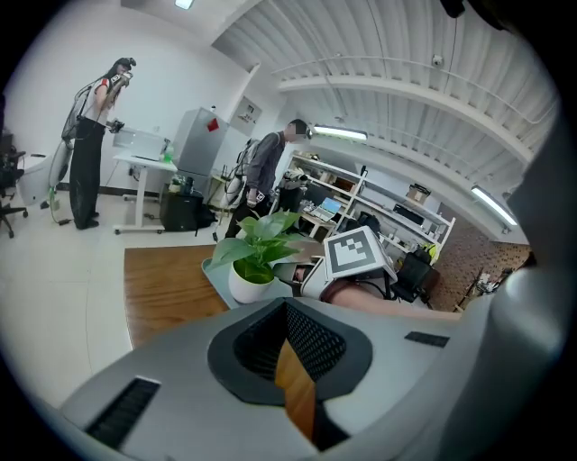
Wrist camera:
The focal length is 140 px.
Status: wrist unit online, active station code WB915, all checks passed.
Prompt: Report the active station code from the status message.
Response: WB915

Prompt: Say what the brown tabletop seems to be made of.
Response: It seems to be made of wood.

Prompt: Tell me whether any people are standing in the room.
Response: Yes, people are standing in the room.

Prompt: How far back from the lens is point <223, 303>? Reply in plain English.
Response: I'd estimate 0.26 m.

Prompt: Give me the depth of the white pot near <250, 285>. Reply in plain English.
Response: It's roughly 0.24 m from the lens.

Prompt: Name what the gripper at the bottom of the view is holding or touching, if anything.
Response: Nothing that can be seen.

